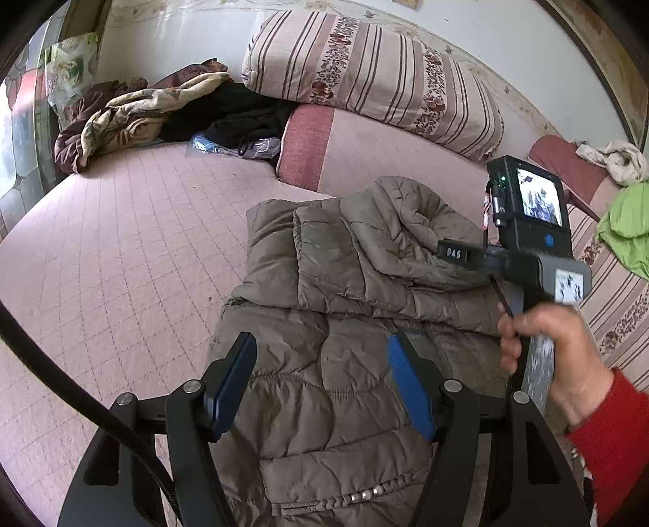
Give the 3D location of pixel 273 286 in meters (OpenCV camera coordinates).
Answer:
(-0.049, 0.015, 0.244)

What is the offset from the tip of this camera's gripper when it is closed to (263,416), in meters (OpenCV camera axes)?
(-0.042, 0.067, 0.021)

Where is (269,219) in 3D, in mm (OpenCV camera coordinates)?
(-68, -66, 308)

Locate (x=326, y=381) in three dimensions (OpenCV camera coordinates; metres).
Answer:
(0.003, 0.093, 0.197)

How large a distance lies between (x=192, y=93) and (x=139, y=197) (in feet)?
1.123

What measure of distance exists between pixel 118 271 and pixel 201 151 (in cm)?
40.5

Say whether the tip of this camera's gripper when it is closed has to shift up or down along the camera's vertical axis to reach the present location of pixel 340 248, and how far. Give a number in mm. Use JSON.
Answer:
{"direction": "up", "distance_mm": 59}

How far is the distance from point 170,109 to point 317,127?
398 millimetres

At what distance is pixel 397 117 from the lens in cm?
54.9

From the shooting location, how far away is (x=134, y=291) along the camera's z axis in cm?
22.9

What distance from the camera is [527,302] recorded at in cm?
12.7

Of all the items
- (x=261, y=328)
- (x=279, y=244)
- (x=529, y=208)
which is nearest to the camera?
(x=529, y=208)

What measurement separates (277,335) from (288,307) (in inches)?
1.50

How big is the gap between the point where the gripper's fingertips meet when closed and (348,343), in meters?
0.116

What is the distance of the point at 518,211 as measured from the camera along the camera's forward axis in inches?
5.26

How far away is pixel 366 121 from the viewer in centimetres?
55.6

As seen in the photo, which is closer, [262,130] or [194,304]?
[194,304]

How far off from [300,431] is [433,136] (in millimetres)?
739

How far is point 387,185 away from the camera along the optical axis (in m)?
0.363

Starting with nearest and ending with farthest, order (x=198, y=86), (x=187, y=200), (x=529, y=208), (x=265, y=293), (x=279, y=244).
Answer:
(x=529, y=208)
(x=265, y=293)
(x=279, y=244)
(x=187, y=200)
(x=198, y=86)

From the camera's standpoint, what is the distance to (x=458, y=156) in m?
0.619

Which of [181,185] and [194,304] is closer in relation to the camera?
[194,304]

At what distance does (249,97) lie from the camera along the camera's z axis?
0.548 m

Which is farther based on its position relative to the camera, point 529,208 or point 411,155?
point 411,155

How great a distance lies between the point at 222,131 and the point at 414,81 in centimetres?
51.7

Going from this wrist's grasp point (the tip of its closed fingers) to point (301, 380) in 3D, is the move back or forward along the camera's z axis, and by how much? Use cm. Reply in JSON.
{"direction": "forward", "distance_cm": 5.7}

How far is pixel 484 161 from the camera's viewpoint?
632 mm
